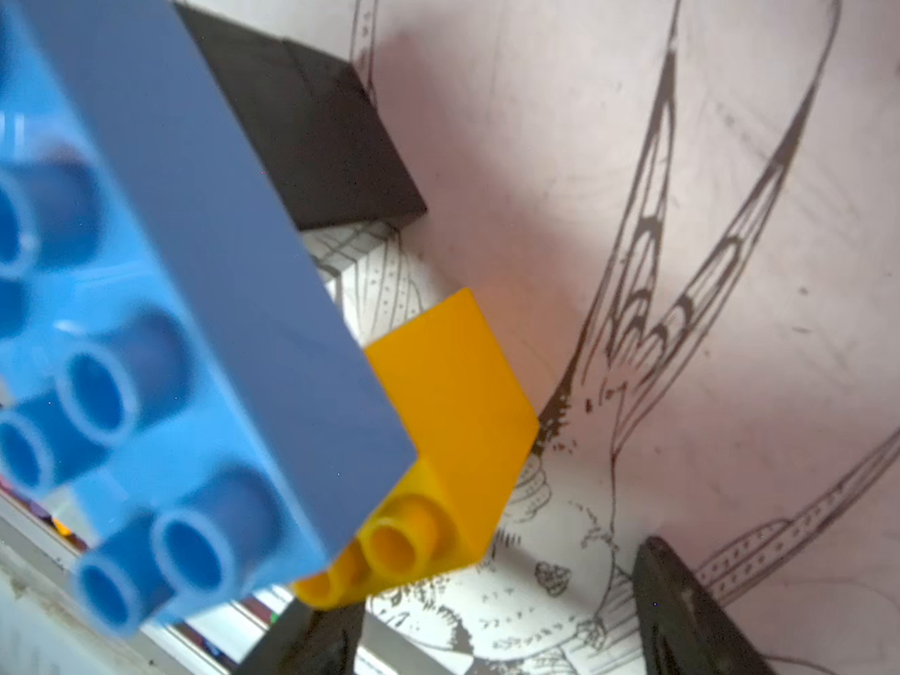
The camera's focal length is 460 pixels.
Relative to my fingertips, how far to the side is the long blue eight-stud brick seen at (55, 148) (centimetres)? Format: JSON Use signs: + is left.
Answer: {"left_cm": 4.1}
